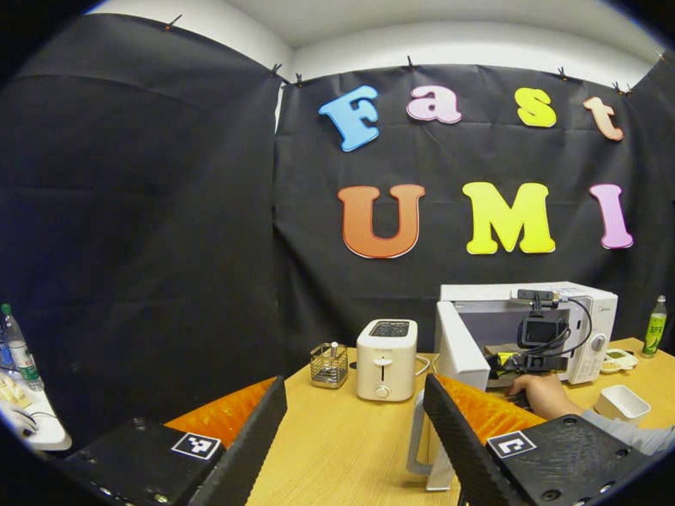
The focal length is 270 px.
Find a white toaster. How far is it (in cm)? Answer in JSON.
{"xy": [385, 341], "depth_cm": 50.6}
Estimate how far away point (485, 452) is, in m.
0.067
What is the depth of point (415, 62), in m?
0.904
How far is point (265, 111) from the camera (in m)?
0.920
